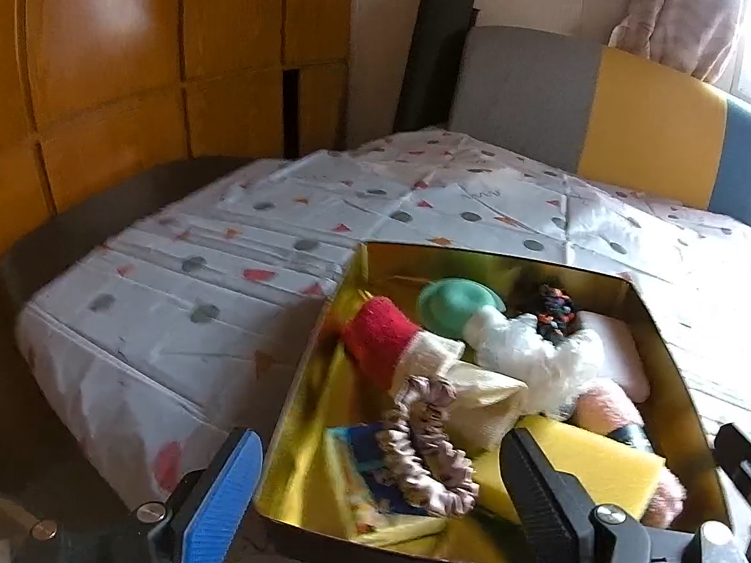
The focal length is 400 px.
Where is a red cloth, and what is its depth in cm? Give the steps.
Location: (379, 333)
Endpoints: (359, 366), (405, 316)
Size in pixels = sqrt((405 - 359)^2 + (366 - 316)^2) = 68 px
True size: about 4.6 cm
Distance = focal length * true size / size in pixels = 400 * 4.6 / 68 = 27.1 cm
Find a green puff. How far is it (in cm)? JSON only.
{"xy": [448, 301], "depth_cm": 31.8}
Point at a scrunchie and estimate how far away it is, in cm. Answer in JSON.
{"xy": [444, 489], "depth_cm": 18.9}
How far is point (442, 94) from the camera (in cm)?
102.9
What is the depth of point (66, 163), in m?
0.554
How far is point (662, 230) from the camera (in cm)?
60.9
